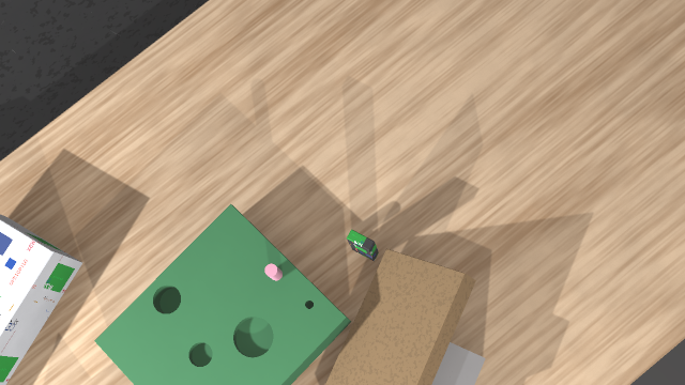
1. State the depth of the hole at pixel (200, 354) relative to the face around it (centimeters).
1.1
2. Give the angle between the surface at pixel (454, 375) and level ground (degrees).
0
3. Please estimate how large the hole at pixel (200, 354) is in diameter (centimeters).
2.4
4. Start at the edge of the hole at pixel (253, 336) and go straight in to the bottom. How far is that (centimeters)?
1.1
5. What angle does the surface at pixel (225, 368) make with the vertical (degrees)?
90
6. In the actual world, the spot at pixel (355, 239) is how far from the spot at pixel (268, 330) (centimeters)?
12.8
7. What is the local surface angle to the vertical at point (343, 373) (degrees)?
54
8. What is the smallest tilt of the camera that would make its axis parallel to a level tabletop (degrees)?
75
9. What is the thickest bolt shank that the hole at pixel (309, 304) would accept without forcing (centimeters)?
0.9
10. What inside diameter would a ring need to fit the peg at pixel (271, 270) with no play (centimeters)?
1.2
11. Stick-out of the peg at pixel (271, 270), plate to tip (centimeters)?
2.9
